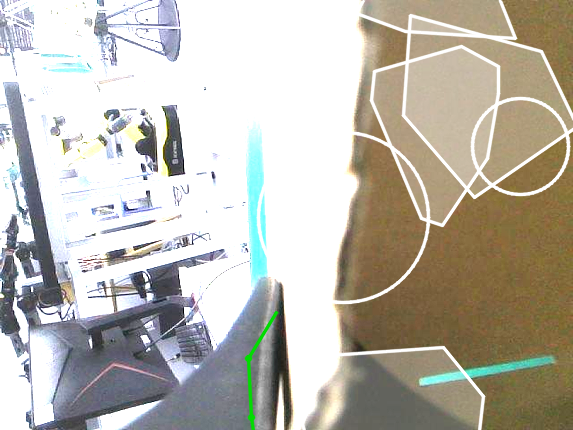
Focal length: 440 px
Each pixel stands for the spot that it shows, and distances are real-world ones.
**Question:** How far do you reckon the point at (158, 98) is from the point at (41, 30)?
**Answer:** About 1.76 metres.

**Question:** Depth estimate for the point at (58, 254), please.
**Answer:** About 1.87 metres.

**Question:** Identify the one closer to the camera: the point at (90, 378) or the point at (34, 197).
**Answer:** The point at (90, 378).

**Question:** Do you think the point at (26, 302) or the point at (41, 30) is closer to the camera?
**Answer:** The point at (26, 302).

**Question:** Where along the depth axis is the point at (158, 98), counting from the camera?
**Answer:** About 2.04 metres.

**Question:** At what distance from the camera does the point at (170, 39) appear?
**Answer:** About 3.35 metres.

